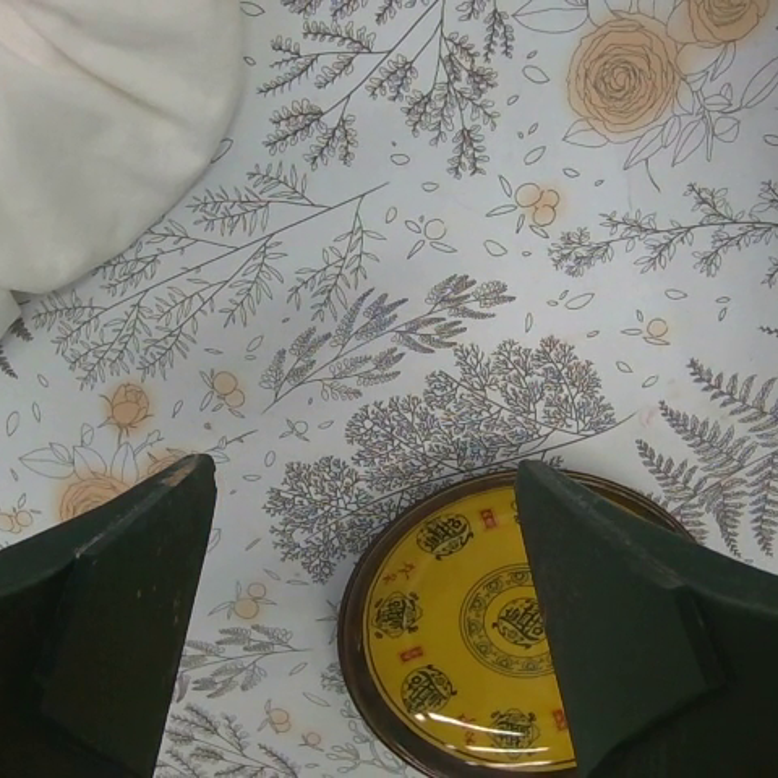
1. Along the gripper's forward direction, how far do the fingertips have left to the yellow plate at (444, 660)?
That'd be 0.6 cm.
2. In this wrist-cam shot, is the yellow plate on the left or the right side of the fingers?
Going by the photo, right.
